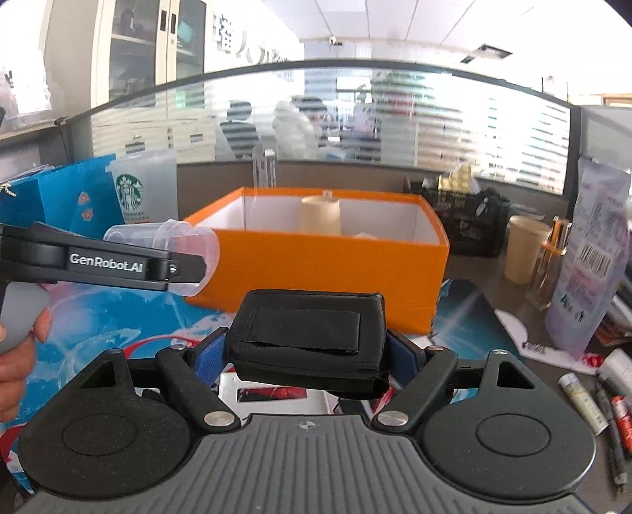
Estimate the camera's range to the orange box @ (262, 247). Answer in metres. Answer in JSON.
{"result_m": 0.278}
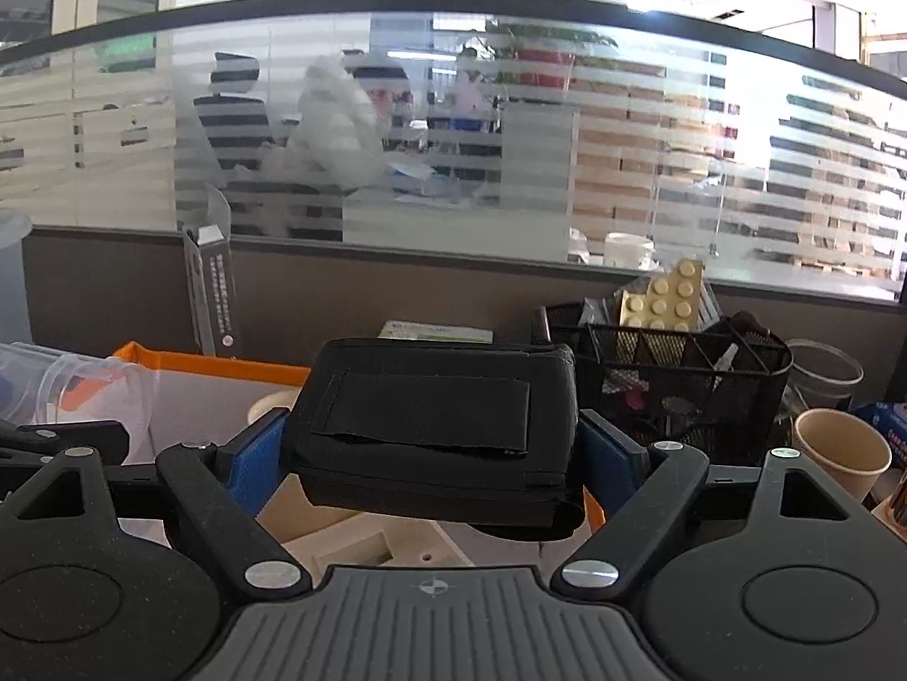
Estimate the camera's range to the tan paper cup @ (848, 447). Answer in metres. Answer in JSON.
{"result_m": 0.270}
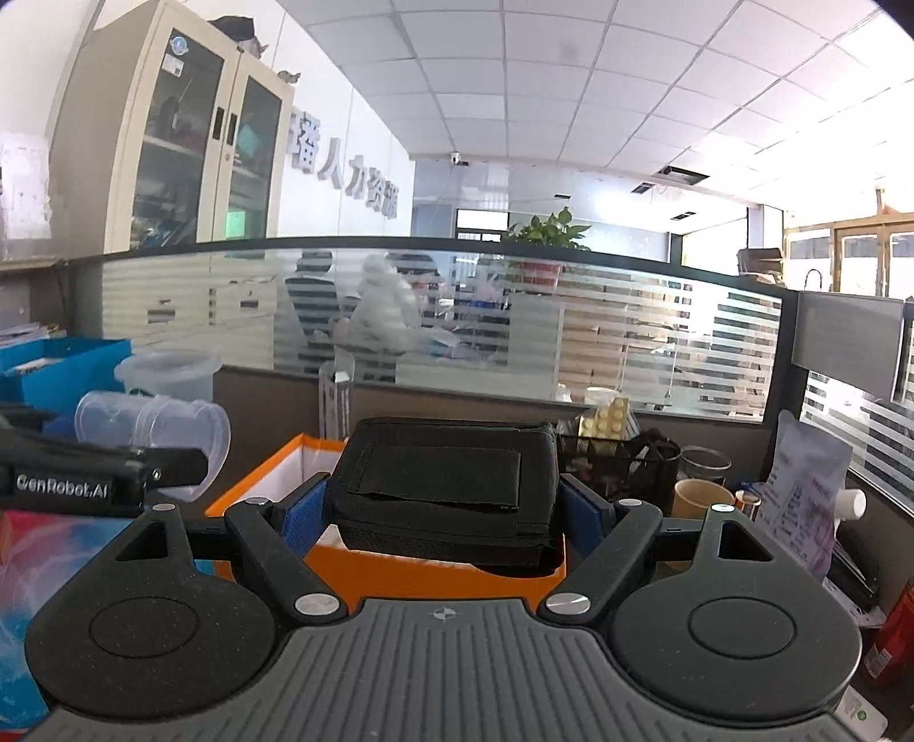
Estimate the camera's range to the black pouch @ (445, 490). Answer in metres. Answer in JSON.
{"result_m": 0.122}
